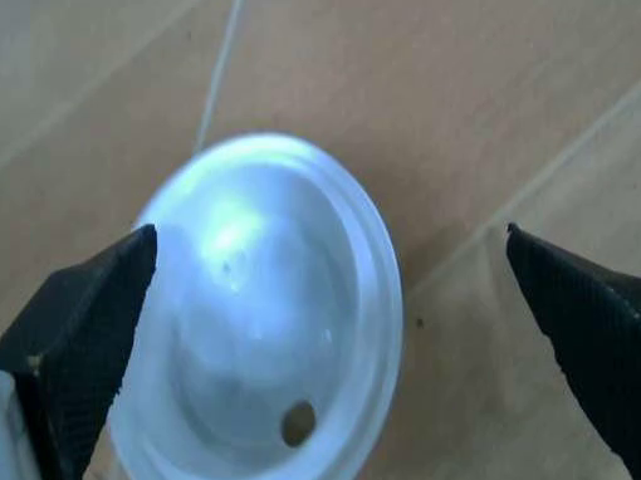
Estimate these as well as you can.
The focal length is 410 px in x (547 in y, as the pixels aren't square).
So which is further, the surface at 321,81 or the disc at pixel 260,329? surface at 321,81
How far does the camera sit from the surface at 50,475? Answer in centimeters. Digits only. 7.0
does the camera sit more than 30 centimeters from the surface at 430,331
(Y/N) N
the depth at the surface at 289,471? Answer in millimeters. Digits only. 123
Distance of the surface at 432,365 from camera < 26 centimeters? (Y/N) Y
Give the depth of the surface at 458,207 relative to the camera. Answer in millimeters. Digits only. 152
